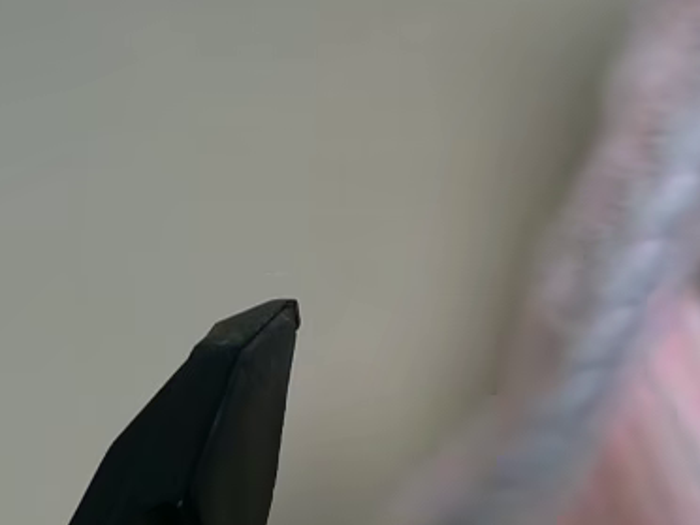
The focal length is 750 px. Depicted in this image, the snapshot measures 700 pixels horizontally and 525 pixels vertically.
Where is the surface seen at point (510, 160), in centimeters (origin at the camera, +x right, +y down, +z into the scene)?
(7.3, -4.6, 32.8)

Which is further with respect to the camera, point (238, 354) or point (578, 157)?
point (578, 157)

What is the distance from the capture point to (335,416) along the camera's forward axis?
257mm

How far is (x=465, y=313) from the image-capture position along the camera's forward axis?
276mm

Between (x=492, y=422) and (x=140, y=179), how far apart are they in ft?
0.682

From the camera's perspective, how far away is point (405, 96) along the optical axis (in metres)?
0.372

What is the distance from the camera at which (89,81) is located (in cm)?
42.5

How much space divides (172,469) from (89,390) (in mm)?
214

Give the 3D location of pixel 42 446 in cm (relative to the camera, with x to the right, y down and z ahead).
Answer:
(-10.5, 6.4, 27.0)

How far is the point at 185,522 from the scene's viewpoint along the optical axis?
0.080 meters

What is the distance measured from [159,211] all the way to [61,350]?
77 mm

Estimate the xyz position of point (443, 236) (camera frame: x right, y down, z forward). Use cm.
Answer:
(3.9, -1.1, 30.4)

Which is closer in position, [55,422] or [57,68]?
[55,422]

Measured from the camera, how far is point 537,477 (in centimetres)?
22.5

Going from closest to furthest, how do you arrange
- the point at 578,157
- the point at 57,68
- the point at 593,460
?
1. the point at 593,460
2. the point at 578,157
3. the point at 57,68

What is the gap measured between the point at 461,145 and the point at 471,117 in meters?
0.021

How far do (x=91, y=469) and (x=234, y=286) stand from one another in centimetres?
8.5

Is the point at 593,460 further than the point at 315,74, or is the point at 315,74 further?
the point at 315,74

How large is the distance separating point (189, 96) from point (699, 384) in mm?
289

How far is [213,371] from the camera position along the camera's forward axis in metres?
0.100

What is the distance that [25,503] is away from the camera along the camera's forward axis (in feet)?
0.841

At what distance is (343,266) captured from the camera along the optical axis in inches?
11.89

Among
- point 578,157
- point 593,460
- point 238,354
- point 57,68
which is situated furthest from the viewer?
point 57,68
